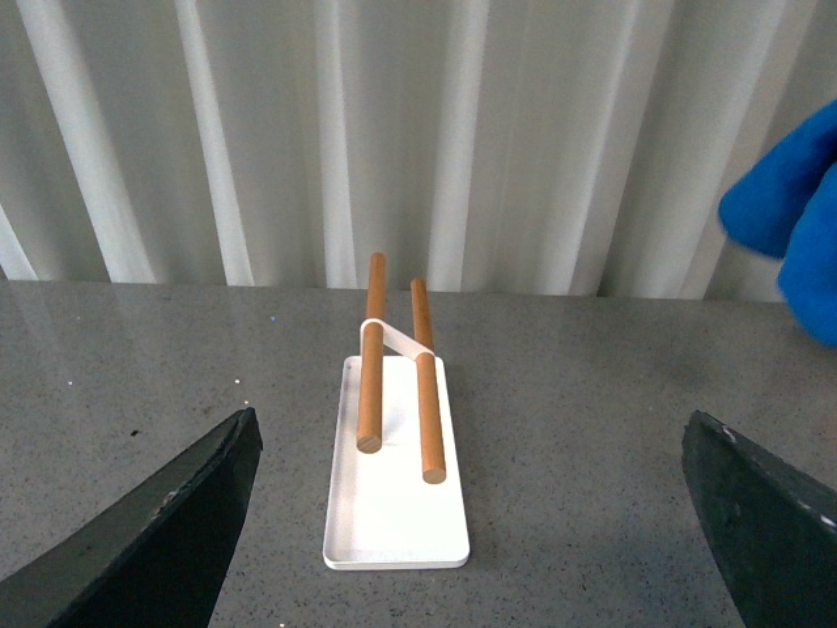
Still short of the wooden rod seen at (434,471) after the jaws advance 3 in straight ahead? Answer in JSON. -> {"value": true}
